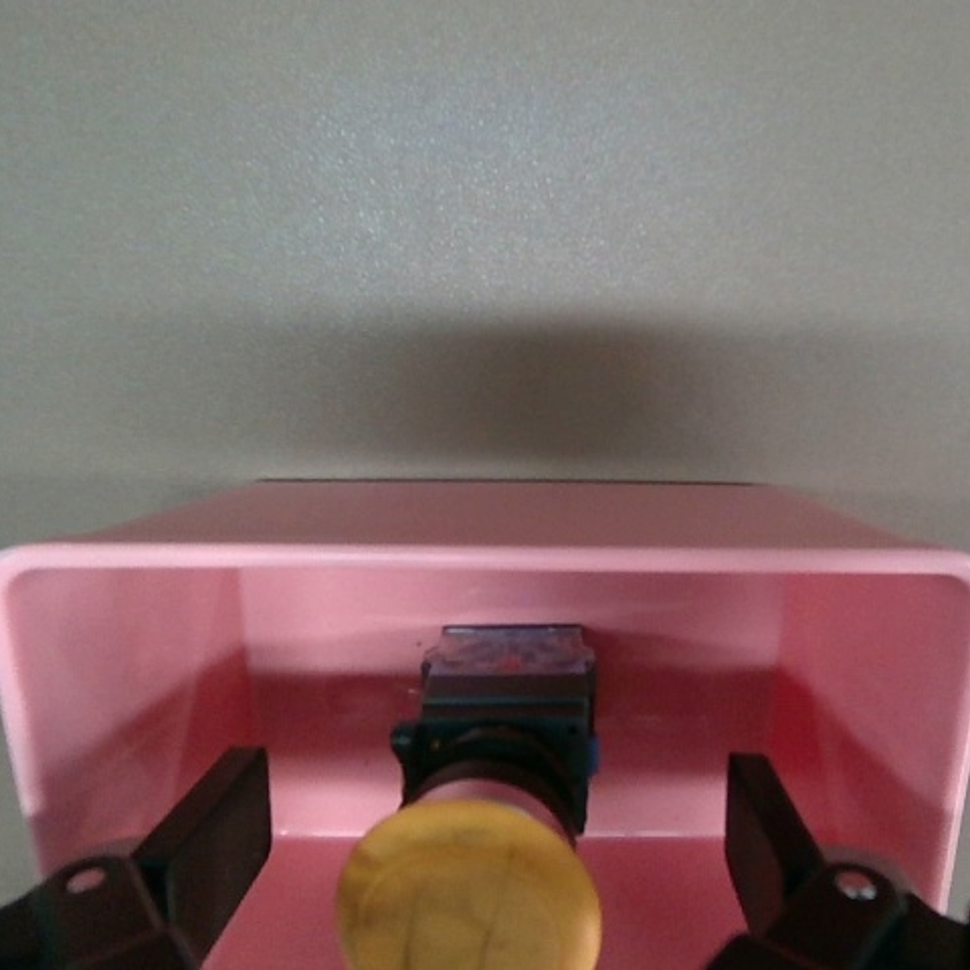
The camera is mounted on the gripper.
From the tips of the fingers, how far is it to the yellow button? 6 cm
